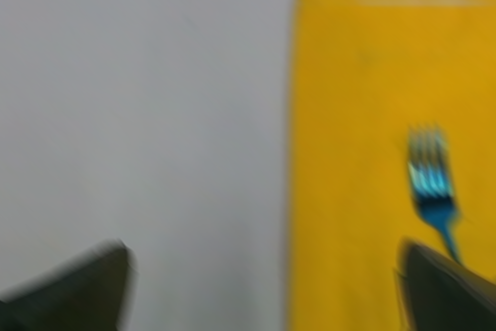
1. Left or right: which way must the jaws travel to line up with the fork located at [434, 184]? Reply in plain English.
I'm going with right.
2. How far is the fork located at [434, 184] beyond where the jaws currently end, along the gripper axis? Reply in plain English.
Estimated 0.105 m.
